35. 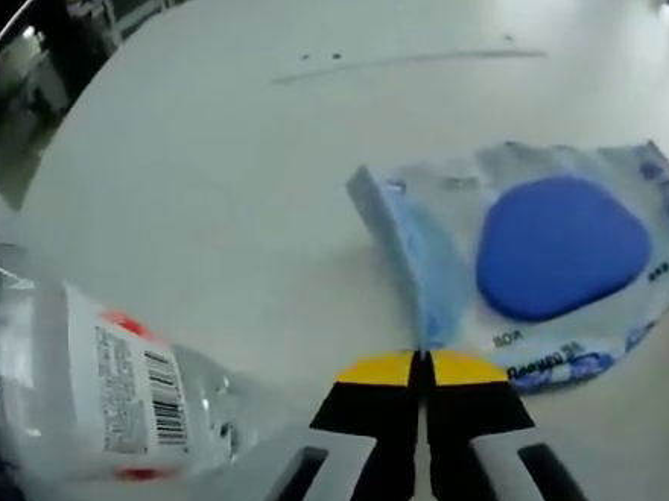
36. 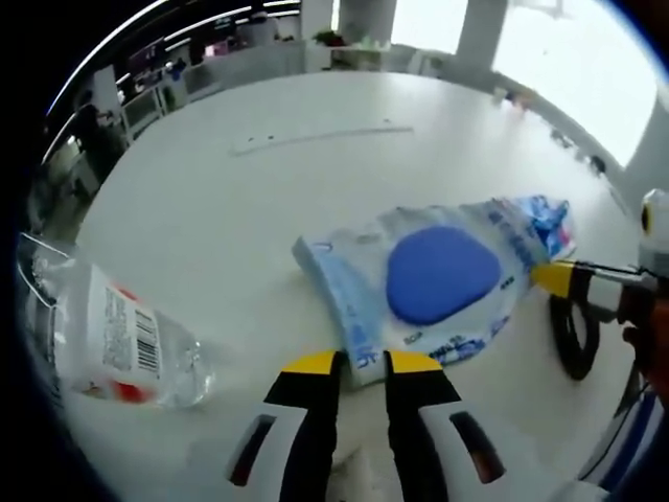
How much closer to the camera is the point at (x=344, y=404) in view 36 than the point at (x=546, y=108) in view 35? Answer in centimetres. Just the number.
8.8
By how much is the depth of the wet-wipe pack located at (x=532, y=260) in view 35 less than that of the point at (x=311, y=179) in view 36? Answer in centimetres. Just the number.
9.6
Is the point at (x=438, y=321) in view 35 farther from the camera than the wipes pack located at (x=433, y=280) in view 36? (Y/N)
N.
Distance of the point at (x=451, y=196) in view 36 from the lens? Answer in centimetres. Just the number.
23.5
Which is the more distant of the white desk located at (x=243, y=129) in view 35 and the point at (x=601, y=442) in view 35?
white desk located at (x=243, y=129) in view 35
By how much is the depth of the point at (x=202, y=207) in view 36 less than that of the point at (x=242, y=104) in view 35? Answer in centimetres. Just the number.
6.7
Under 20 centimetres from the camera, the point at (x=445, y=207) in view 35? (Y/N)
Y.
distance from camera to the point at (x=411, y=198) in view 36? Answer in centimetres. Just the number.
22.6
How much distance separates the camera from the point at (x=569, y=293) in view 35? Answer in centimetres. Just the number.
12.1
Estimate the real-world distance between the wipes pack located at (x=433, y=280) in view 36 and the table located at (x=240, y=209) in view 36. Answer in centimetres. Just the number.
19.4
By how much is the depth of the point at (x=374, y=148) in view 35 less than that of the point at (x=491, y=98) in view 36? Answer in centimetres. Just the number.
52.2
